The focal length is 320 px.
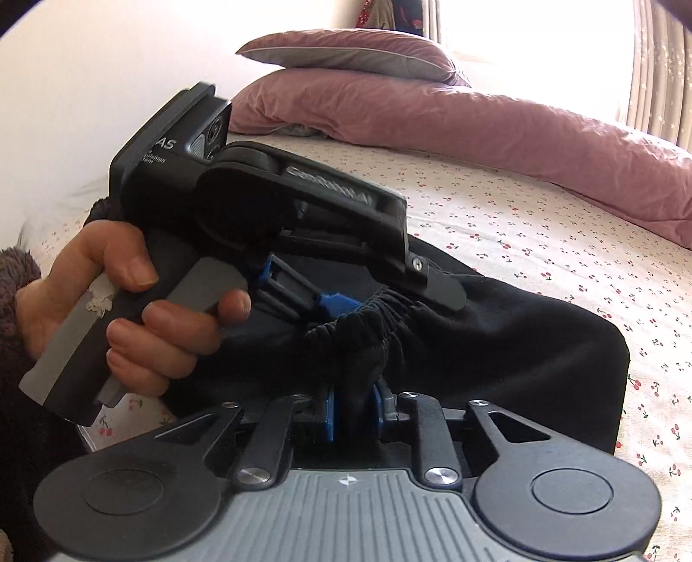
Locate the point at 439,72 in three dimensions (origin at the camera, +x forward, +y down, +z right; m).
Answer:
(0.597, -0.551, 0.212)

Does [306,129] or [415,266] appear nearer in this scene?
[415,266]

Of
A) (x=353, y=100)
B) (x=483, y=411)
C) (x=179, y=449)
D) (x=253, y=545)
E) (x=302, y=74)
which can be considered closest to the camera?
(x=253, y=545)

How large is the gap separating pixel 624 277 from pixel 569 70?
233.6 centimetres

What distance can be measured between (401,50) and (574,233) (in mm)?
583

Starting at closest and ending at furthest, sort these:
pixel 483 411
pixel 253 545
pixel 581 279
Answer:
1. pixel 253 545
2. pixel 483 411
3. pixel 581 279

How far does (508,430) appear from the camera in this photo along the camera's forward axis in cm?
7.4

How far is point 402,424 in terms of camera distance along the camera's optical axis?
0.086 metres

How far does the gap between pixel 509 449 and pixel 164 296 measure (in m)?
0.160

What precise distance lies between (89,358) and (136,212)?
0.267 ft

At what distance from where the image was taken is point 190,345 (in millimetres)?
144

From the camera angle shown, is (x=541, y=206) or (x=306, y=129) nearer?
(x=541, y=206)

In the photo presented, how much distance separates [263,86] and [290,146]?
293 mm

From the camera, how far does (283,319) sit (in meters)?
0.205

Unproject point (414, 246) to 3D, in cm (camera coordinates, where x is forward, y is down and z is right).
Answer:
(33.7, -6.2, 6.9)

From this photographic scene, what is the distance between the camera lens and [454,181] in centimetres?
54.1

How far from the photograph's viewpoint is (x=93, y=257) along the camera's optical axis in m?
0.130

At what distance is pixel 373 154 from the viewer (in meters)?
0.647

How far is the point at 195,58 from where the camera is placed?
44.15 inches

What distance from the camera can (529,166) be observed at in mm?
560

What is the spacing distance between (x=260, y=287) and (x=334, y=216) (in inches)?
3.07

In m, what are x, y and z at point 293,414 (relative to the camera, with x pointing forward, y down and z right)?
(0.087, 0.032, -0.016)

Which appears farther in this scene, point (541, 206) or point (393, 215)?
point (541, 206)
